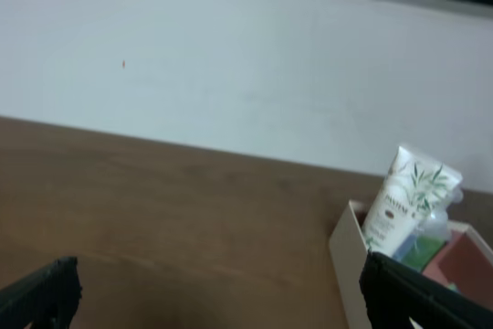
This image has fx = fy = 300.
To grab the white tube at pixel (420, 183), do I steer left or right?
I'd say right.
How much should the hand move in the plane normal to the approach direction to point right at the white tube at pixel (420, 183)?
Go 0.245 metres right and 0.102 metres down.
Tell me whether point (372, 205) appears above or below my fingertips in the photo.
In the photo, point (372, 205) is above the fingertips.
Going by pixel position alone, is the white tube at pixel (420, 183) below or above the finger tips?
The white tube at pixel (420, 183) appears above the finger tips in the image.
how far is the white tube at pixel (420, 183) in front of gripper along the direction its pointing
Around 0.236 metres forward.
